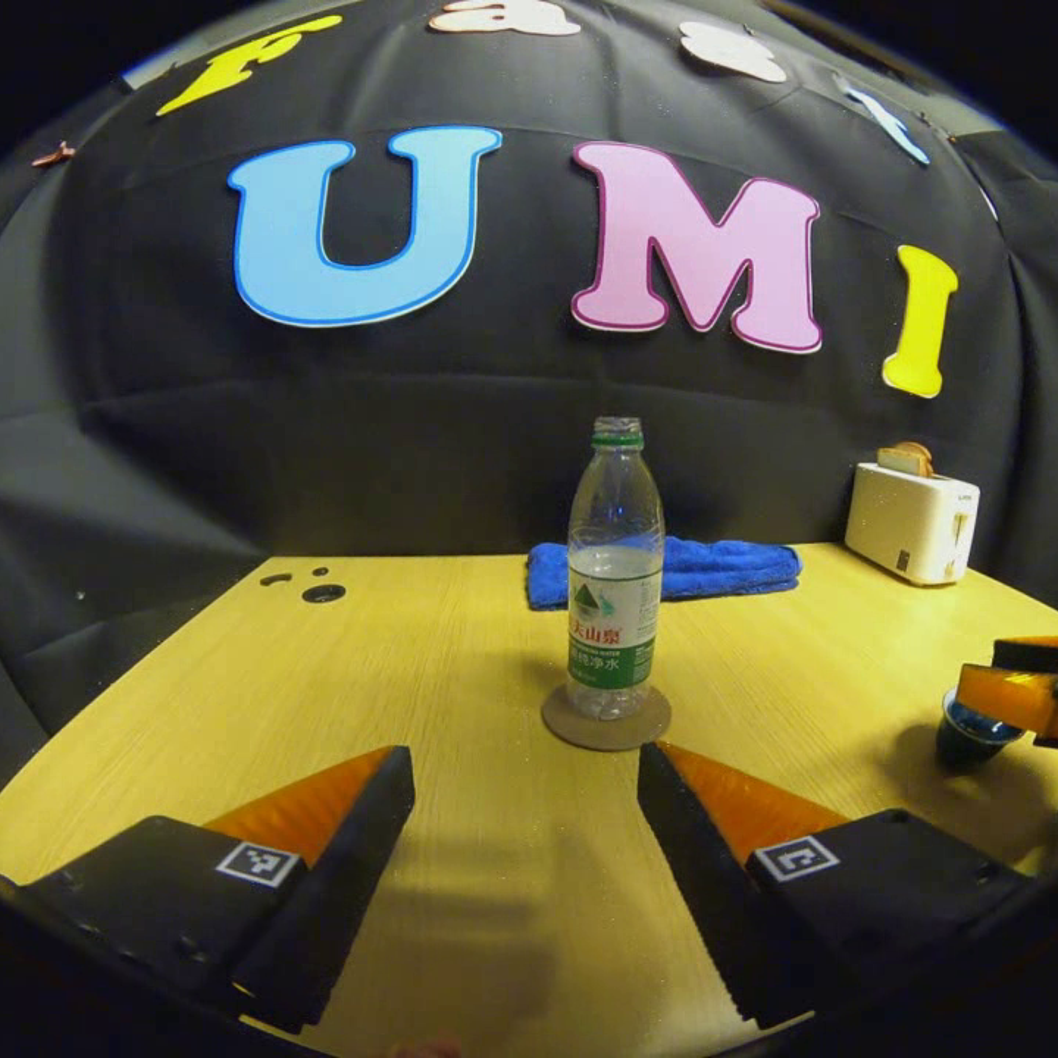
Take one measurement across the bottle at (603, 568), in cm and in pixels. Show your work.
True size: about 5.7 cm
Endpoints: (569, 568), (661, 568)
Size in the image = 661 - 569 = 92 px
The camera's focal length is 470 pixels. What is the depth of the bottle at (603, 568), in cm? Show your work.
Depth = focal length * true size / size in the image = 470 * 5.7 / 92 = 29.1 cm
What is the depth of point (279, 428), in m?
0.510
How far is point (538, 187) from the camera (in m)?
0.389
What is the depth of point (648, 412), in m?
0.543
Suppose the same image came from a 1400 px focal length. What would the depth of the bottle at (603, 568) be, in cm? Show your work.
Depth = focal length * true size / size in the image = 1400 * 5.7 / 92 = 86.7 cm
